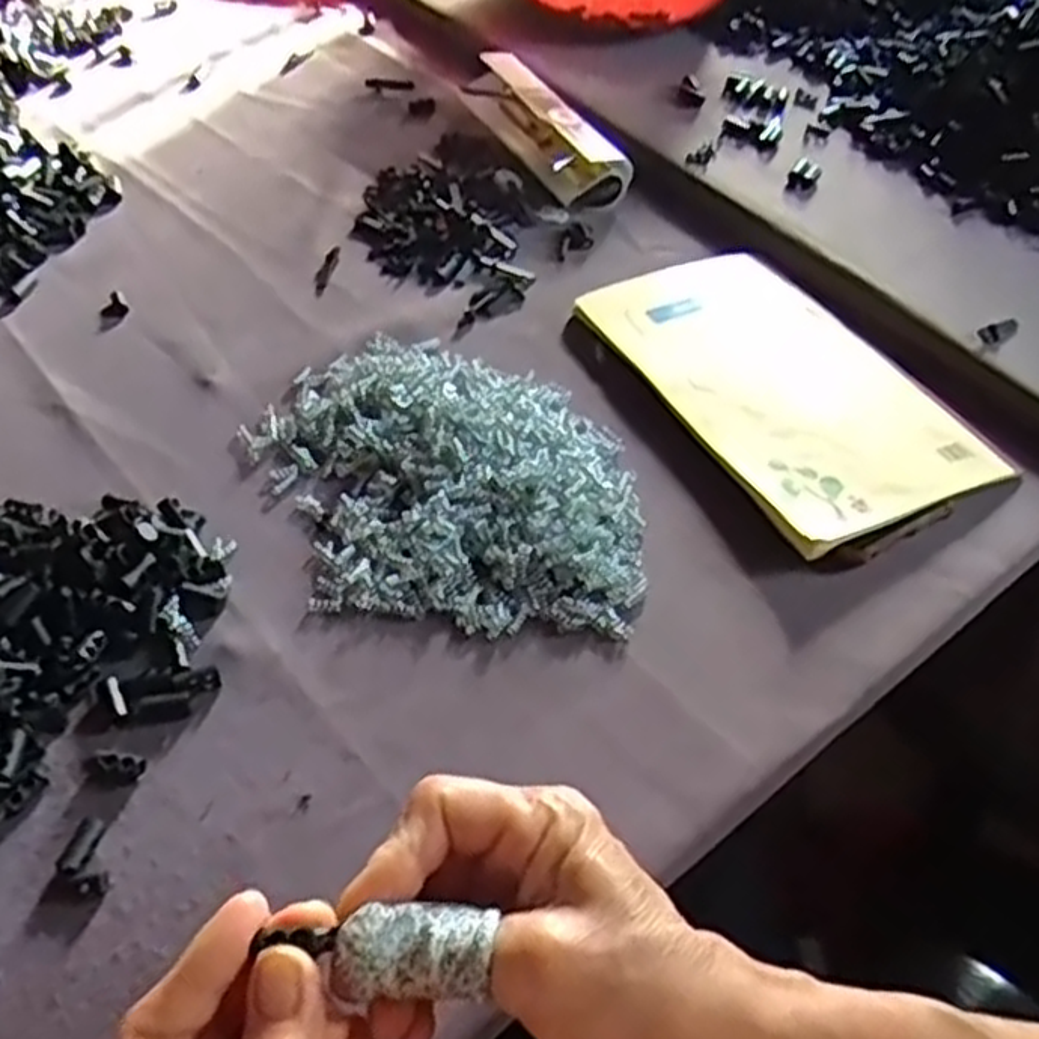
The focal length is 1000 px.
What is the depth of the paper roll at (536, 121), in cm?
66.3
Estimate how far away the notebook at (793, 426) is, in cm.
51.9
